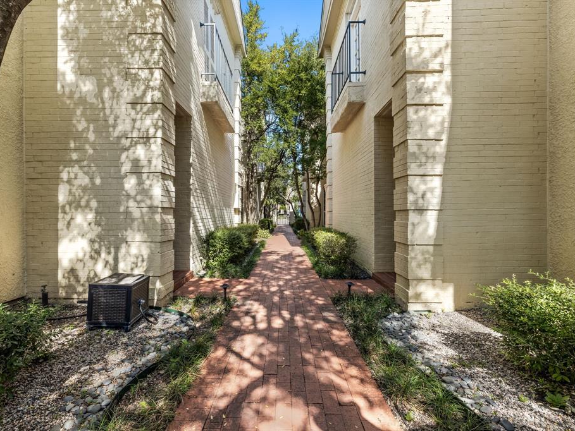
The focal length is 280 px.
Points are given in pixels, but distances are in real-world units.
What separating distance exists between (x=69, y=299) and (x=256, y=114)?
44.6 feet

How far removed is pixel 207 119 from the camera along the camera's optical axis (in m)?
8.01

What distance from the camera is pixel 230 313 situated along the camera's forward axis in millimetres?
4632

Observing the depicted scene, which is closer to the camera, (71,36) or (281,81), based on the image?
(71,36)

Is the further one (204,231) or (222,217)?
(222,217)

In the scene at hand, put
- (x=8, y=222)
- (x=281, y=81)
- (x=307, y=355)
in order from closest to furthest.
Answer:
(x=307, y=355) < (x=8, y=222) < (x=281, y=81)

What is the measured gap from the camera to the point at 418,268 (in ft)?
15.0

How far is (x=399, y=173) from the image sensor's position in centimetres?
486

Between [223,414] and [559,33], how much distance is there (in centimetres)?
676

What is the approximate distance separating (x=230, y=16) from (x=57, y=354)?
462 inches

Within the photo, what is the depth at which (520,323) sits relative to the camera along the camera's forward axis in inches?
115

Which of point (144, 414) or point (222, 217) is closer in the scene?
point (144, 414)

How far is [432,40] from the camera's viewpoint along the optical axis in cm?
452

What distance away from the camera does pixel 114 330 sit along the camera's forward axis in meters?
3.80

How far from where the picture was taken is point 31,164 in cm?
464

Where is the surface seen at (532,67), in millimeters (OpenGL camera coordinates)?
(3888, 2347, -4579)

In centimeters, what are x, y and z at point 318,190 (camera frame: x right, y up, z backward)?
(213, 176, -1982)

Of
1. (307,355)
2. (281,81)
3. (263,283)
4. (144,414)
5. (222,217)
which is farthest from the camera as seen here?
(281,81)

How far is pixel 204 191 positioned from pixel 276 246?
6.17m

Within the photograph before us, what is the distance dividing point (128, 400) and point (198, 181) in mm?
5378

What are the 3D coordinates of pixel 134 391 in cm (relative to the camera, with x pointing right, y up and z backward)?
(-145, -166, -262)

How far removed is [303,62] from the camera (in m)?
15.3

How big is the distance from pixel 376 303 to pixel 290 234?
15.9 meters
